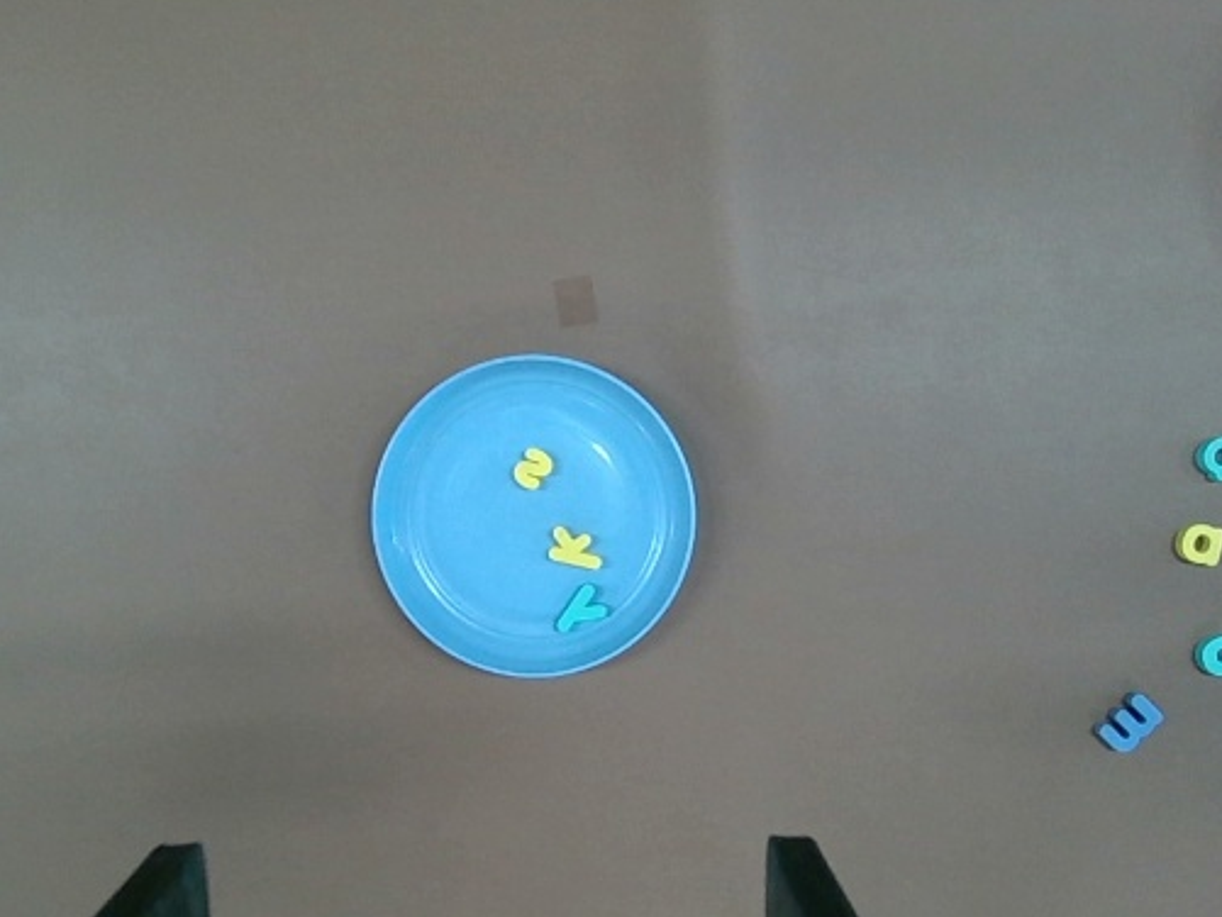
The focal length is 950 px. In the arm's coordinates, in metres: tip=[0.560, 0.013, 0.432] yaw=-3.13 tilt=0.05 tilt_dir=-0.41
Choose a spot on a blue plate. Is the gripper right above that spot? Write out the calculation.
Blue plate: pixel (471, 508)
Spot straight below the gripper: (565, 552)
Error right in the picture ≈ -0.058 m
Error up in the picture ≈ 0.029 m
Picture right, in the arm's axes = (cos(yaw), sin(yaw)) = (cos(-3.13), sin(-3.13)) = (-1.000, -0.012)
Picture up, in the arm's axes = (-sin(yaw), cos(yaw)) = (0.012, -1.000)
Move = error right × picture right + error up × picture up = -0.058 × (-1.000, -0.012) + 0.029 × (0.012, -1.000) = (0.058, -0.028) m
New position = tip + move = (0.560, 0.013) + (0.058, -0.028) = (0.618, -0.015) m
Length of the move = √(0.058² + (-0.028)²) = 0.064 m
Lined up (within 0.02 m)? 0.064 ≥ 0.02, so no
